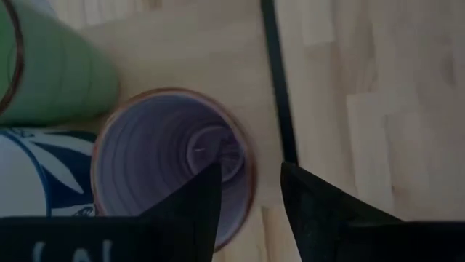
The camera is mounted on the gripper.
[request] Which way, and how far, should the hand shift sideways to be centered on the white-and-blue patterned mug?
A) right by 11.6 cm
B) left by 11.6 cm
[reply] B) left by 11.6 cm
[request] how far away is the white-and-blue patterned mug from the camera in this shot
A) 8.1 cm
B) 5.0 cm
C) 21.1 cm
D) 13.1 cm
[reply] D) 13.1 cm
